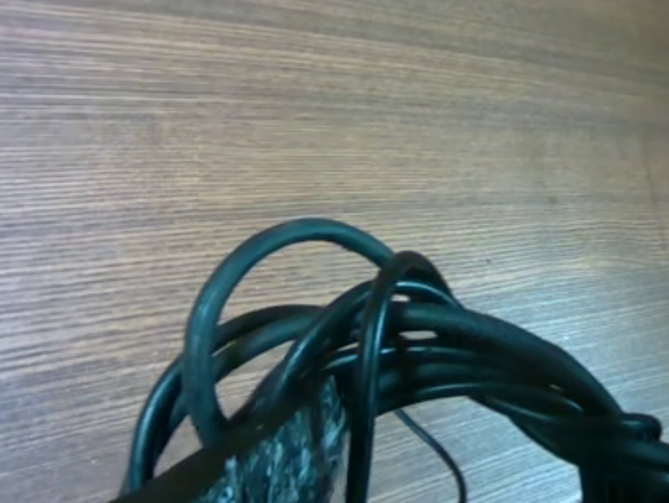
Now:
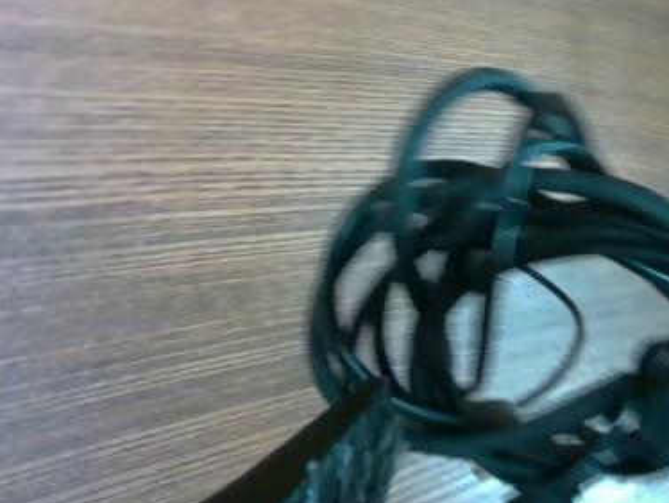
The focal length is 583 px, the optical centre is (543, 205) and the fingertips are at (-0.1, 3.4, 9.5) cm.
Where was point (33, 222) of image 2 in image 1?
[4, 391]
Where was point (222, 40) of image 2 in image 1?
[187, 202]
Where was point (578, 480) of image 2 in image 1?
out of view
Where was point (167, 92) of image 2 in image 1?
[135, 254]
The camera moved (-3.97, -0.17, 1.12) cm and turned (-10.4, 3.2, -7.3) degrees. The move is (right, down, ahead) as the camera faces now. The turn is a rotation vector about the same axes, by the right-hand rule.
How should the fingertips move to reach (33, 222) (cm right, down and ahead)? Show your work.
Match in image 1: (4, 391)
Lens distortion: small
Without the rotation = (4, 391) rotated by (10.4, -3.2, 7.3) degrees = (-55, 214)
Parallax in x = -55 − 33 = -88 px
Pixels from centre = -55 − 543 = -598 px
Depth = (focal length × move right − pixels from centre × move ahead) / parallax = (583 × (-3.97) − (-598) × 1.12) / (-88) = (-2314.51 − (-669.76)) / (-88) = -1644.75 / (-88) = 18.7 cm
Right of the camera ≈ -16.6 cm
Down from the camera ≈ 0.6 cm
Offset = (right, down, depth) − fingertips = (-16.6, 0.6, 18.7) − (-0.1, 3.4, 9.5) = (-16.5, -2.8, 9.2) cm
Would the fingertips close on that exact spot? no
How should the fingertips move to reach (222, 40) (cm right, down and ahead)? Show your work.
Match in image 1: (187, 202)
Lens distortion: small
Without the rotation = (187, 202) rotated by (10.4, -3.2, 7.3) degrees = (141, 42)
Parallax in x = 141 − 222 = -81 px
Pixels from centre = 141 − 543 = -402 px
Depth = (focal length × move right − pixels from centre × move ahead) / parallax = (583 × (-3.97) − (-402) × 1.12) / (-81) = (-2314.51 − (-450.24)) / (-81) = -1864.27 / (-81) = 23.0 cm
Right of the camera ≈ -12.8 cm
Down from the camera ≈ -6.6 cm
Offset = (right, down, depth) − fingertips = (-12.8, -6.6, 23.0) − (-0.1, 3.4, 9.5) = (-12.7, -10.0, 13.5) cm
Would the fingertips close on that exact spot? no
